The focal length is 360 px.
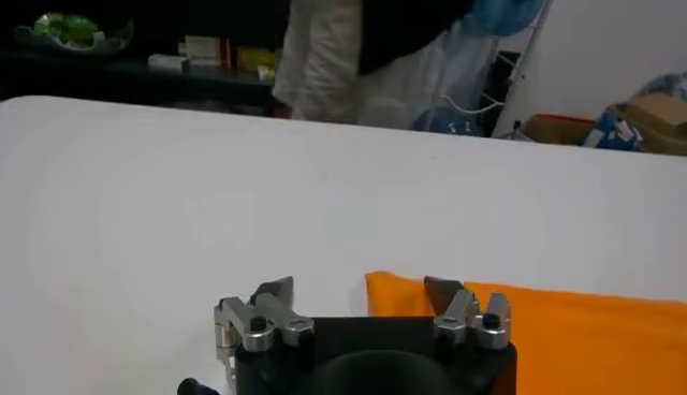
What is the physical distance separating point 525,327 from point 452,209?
125 mm

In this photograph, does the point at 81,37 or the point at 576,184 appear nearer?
the point at 576,184

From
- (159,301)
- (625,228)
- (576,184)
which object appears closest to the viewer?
(159,301)

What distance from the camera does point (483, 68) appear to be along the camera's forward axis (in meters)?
1.733

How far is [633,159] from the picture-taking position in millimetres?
481

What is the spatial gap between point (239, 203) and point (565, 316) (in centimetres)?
25.7

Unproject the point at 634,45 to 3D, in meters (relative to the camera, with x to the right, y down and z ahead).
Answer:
(1.458, -0.788, 1.759)

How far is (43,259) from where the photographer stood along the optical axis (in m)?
0.224

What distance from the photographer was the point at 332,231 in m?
0.283

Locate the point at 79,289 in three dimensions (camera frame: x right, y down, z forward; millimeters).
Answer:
(-159, 52, 211)

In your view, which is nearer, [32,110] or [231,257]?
[231,257]

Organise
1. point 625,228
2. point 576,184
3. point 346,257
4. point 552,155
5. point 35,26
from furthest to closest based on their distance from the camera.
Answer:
point 35,26 → point 552,155 → point 576,184 → point 625,228 → point 346,257

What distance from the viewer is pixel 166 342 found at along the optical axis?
19.3 centimetres

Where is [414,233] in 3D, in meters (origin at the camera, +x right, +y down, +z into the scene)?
(0.059, 0.025, 0.294)

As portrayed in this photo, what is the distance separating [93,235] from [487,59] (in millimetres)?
1843

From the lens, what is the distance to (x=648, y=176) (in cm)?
44.4

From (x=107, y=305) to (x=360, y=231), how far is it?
0.578 feet

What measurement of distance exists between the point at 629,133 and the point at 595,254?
178.8 centimetres

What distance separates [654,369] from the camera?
0.219 metres

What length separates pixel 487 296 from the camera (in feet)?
0.813

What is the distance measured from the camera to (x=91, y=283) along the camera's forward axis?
0.706 feet

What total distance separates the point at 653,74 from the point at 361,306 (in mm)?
2418

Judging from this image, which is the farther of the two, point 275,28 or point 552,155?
point 275,28
